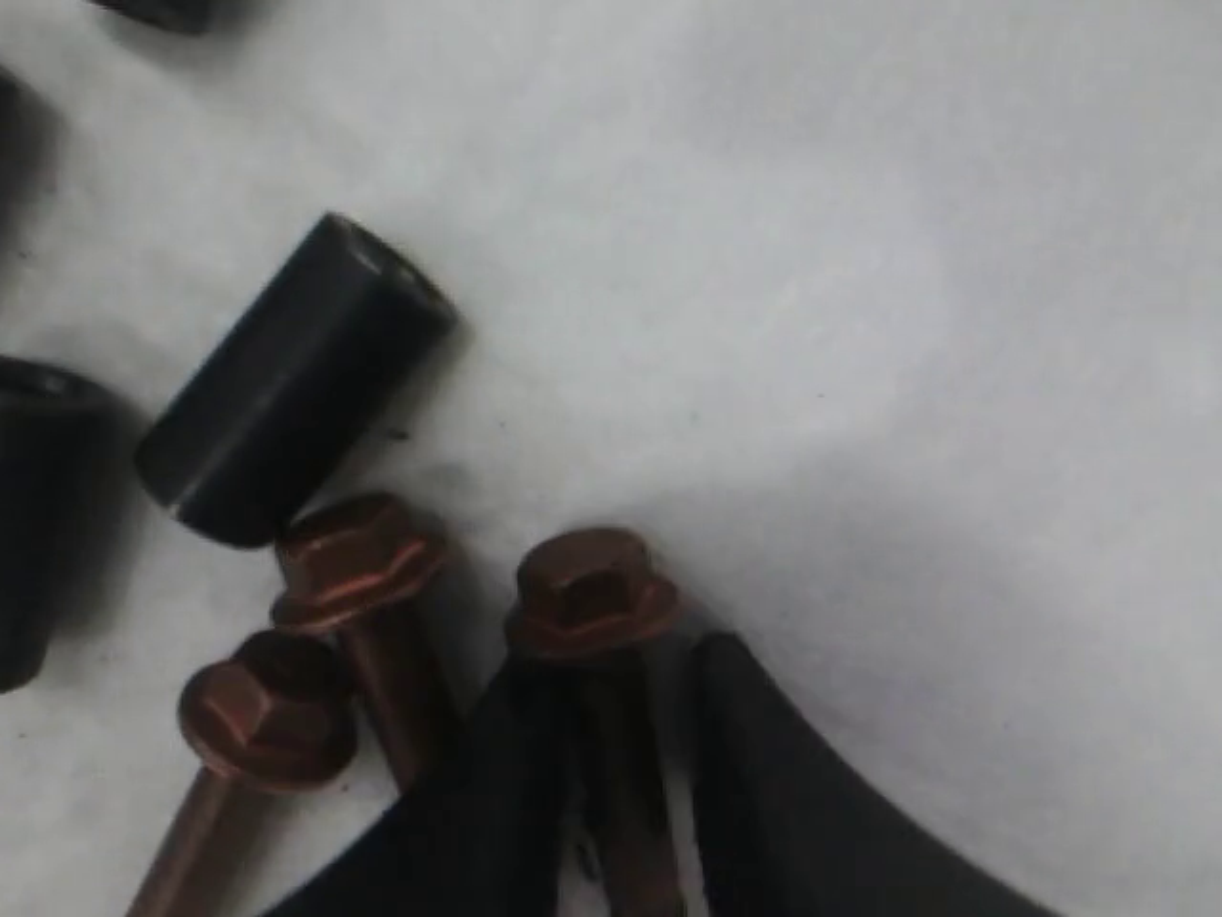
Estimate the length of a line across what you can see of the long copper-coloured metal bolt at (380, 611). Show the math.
True size: about 2.9 cm
Opposite edges: (308, 517), (456, 709)
Apparent size = sqrt((456 - 308)^2 + (709 - 517)^2) = 242 px
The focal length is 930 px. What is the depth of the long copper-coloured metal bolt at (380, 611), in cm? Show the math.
Depth = focal length * true size / apparent size = 930 * 2.9 / 242 = 11.1 cm
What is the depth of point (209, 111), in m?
0.10
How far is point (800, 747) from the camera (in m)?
0.09
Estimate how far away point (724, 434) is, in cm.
11.4
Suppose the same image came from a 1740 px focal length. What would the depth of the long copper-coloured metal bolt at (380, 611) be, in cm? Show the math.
Depth = focal length * true size / apparent size = 1740 * 2.9 / 242 = 20.9 cm
